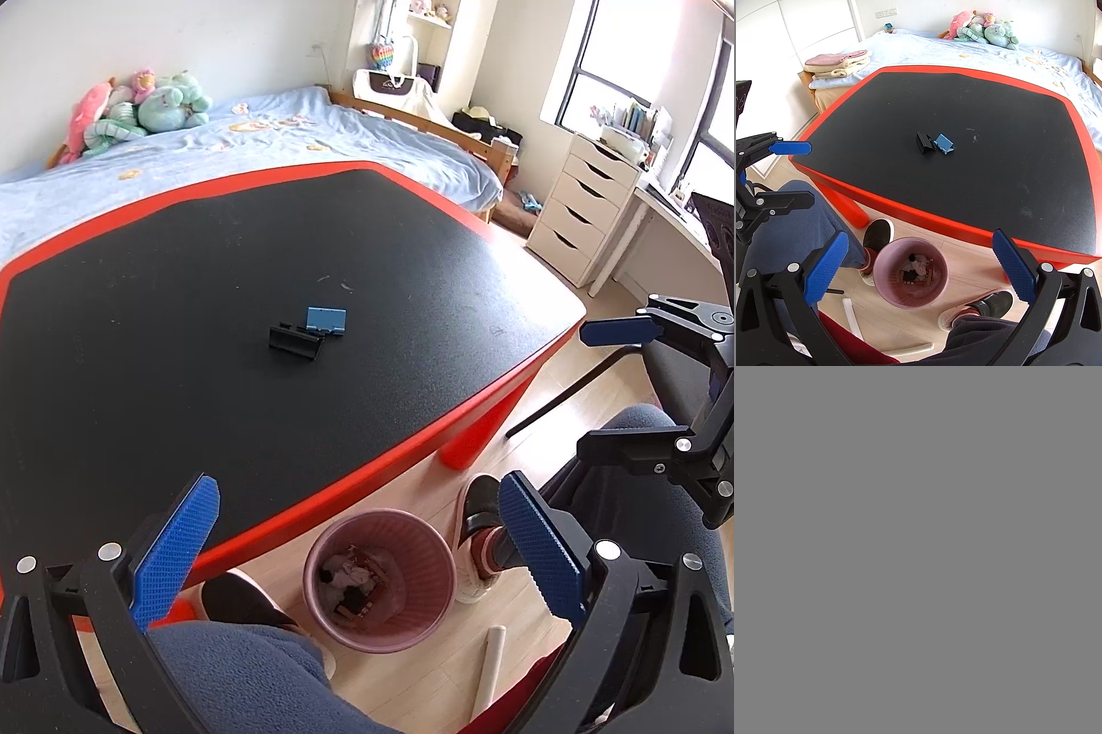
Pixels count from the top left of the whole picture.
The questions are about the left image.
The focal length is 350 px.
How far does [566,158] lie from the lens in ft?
3.804

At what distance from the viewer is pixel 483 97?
5.582 ft

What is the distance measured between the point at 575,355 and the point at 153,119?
177.6cm

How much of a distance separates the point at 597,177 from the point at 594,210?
0.160 meters

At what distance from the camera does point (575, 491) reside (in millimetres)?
315

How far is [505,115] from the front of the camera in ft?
5.574

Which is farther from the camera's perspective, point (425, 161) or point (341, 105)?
point (341, 105)

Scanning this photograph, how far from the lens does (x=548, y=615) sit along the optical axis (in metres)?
0.534

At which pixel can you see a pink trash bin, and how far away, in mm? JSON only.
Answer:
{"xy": [380, 581], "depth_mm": 541}

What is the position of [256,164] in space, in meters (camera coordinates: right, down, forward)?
(-0.261, -0.486, 0.697)

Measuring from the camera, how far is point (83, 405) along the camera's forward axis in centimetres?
20.4

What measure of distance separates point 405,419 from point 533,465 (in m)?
0.693

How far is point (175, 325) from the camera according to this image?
0.884ft

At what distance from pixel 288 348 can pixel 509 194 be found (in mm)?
2120

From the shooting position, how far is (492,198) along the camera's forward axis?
0.908 meters

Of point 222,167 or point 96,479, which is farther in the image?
point 222,167

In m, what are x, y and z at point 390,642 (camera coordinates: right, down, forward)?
(0.034, 0.374, 0.365)

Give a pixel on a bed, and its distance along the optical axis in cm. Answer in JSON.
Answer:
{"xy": [185, 164], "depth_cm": 68.2}

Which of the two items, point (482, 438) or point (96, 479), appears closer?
point (96, 479)
